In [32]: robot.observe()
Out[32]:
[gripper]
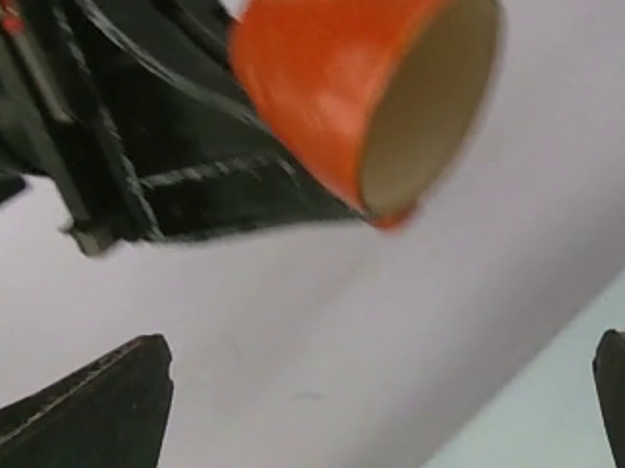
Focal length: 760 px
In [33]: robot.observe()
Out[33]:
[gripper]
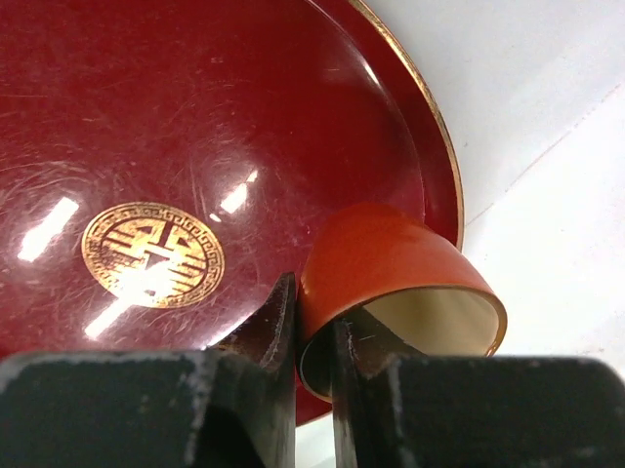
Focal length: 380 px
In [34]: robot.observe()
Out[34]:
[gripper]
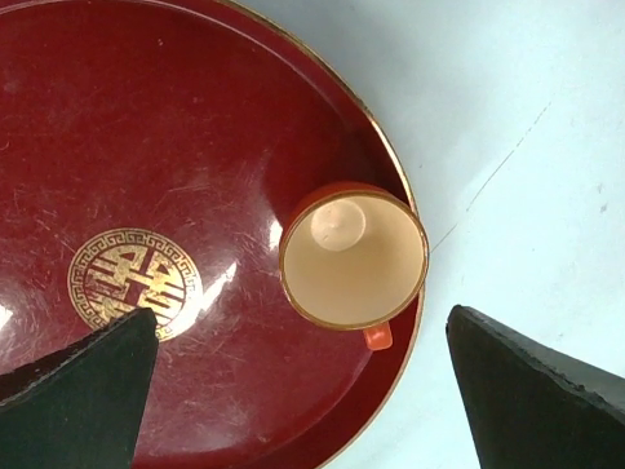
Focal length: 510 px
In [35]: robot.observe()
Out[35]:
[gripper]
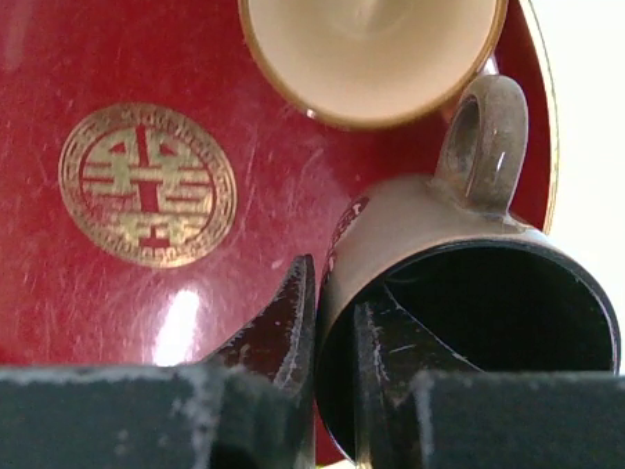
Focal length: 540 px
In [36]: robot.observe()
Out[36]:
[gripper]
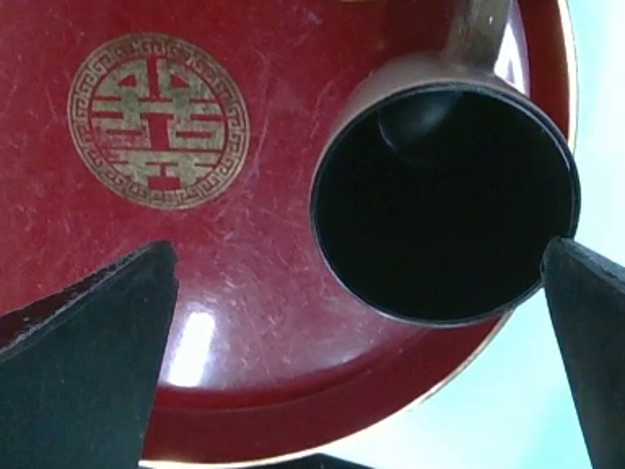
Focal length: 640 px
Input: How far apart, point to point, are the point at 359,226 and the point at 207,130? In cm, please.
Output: Straight-line distance, the point at 359,226 to the point at 207,130: 8.8cm.
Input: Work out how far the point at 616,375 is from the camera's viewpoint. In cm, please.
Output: The point at 616,375 is at a depth of 10.7cm.
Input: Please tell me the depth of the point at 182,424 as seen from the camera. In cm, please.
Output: The z-distance from the camera to the point at 182,424 is 29.9cm.
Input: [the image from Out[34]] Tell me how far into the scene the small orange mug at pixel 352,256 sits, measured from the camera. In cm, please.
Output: The picture puts the small orange mug at pixel 352,256 at a depth of 22.3cm.
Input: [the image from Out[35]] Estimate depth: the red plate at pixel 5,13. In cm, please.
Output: The red plate at pixel 5,13 has a depth from the camera of 18.4cm.
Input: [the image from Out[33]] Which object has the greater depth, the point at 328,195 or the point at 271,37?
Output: Of the point at 328,195 and the point at 271,37, the camera is farther from the point at 328,195.
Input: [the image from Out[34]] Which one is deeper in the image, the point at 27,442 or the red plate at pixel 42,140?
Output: Of the pair the red plate at pixel 42,140 and the point at 27,442, the one farther out is the red plate at pixel 42,140.
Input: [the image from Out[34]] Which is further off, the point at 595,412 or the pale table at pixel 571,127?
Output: Comparing the point at 595,412 with the pale table at pixel 571,127, the object at greater depth is the pale table at pixel 571,127.
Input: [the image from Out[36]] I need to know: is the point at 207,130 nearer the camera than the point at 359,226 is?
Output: nope
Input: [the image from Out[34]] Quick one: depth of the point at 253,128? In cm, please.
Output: The picture puts the point at 253,128 at a depth of 24.1cm.
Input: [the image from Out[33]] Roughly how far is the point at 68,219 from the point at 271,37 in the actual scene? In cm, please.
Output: The point at 271,37 lies at a distance from the point at 68,219 of about 12.6cm.
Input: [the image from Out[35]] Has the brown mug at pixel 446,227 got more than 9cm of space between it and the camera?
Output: yep
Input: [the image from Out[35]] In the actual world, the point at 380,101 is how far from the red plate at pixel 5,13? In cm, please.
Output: The red plate at pixel 5,13 lies at a distance from the point at 380,101 of about 13.8cm.
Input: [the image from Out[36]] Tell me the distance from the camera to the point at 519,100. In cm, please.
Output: Measured from the camera, the point at 519,100 is 13.8cm away.
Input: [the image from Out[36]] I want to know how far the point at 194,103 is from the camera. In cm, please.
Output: Seen from the camera, the point at 194,103 lies at a depth of 23.8cm.
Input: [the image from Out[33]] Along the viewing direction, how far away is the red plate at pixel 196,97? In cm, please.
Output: Relative to the camera, the red plate at pixel 196,97 sits at a depth of 15.2cm.
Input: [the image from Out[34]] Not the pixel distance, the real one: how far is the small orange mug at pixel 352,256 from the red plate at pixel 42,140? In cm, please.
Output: In the real scene, the small orange mug at pixel 352,256 and the red plate at pixel 42,140 are separated by 15.3cm, point to point.
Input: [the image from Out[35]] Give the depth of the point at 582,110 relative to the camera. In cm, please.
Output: The z-distance from the camera to the point at 582,110 is 19.1cm.
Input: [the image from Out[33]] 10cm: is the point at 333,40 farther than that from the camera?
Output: yep
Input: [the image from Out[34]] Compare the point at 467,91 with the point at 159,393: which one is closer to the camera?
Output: Out of the point at 467,91 and the point at 159,393, closest to the camera is the point at 467,91.
